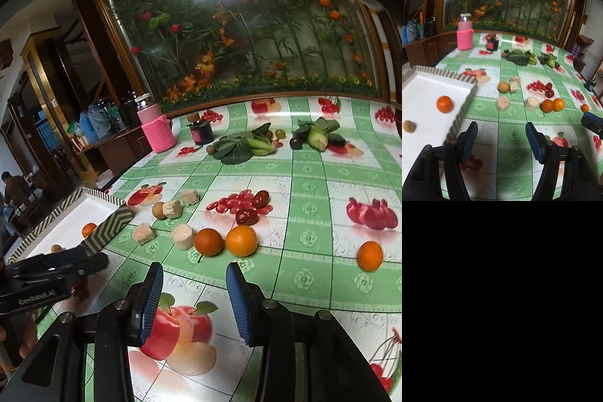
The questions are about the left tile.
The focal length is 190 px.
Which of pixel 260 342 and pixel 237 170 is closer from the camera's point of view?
pixel 260 342

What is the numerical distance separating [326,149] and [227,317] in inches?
14.50

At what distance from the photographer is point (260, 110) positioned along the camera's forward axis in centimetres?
51.3

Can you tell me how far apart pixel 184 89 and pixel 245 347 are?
1.465m

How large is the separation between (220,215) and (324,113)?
1.471ft

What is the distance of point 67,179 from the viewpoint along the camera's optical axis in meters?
3.184

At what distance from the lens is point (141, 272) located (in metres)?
0.218

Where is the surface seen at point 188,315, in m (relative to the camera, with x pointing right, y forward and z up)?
(-0.011, 0.159, -0.108)

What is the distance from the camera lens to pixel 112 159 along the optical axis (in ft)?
5.364

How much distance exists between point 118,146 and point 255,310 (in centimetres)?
169.0

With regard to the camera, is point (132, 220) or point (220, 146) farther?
point (220, 146)

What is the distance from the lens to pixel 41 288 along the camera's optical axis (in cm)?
9.4

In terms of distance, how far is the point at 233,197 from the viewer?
11.28 inches

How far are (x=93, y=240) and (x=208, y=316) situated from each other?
0.697ft

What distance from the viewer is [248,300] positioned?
0.078 meters

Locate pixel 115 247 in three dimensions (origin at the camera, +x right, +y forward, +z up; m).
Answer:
(-0.135, 0.275, -0.071)

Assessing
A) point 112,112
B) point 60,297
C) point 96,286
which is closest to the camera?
point 60,297

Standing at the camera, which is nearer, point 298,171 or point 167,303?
point 167,303

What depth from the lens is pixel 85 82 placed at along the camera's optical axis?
1653mm

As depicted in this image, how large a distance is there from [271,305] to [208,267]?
0.134 metres

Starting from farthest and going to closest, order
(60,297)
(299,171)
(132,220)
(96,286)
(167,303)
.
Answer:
1. (132,220)
2. (299,171)
3. (96,286)
4. (167,303)
5. (60,297)

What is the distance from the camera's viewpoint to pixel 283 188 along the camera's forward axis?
0.884ft

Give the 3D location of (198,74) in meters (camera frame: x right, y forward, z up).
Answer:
(-0.005, 1.128, 0.889)
